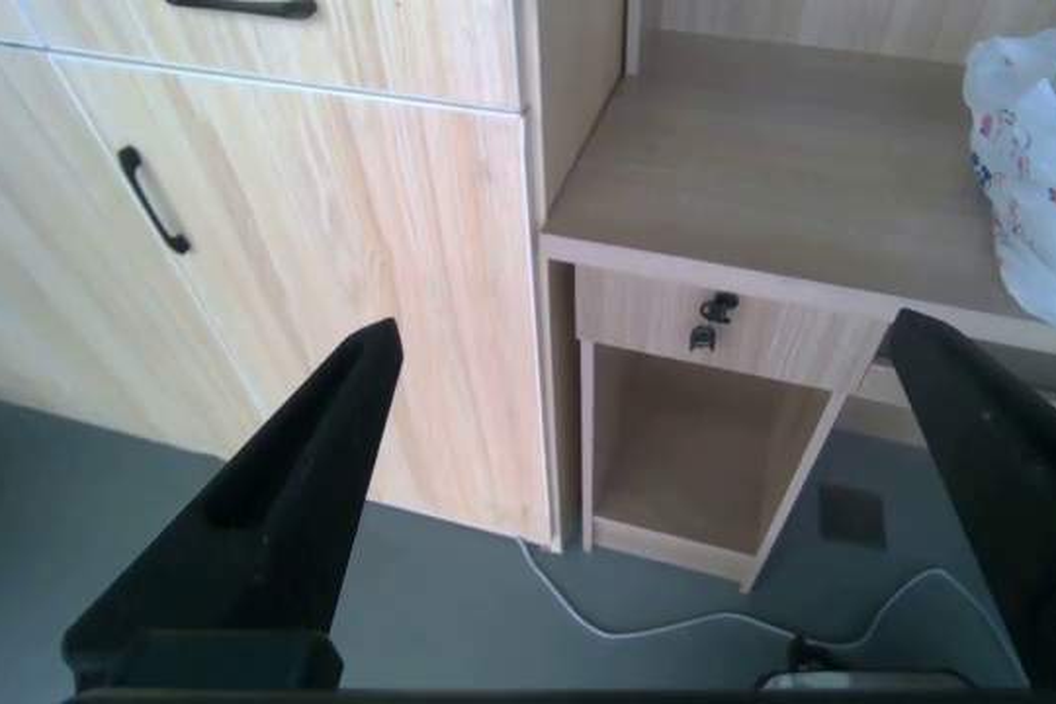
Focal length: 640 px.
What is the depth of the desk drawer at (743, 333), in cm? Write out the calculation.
True size ≈ 27.5 cm
Endpoints: (577, 301), (871, 359)
Size in pixels = √((871 − 577)² + (359 − 301)²) = 300 px
Distance from the camera = focal length × true size / size in pixels = 640 × 27.5 / 300 = 58.7 cm
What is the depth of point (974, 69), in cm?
55.1
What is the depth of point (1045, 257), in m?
0.48
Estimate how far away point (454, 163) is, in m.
0.52
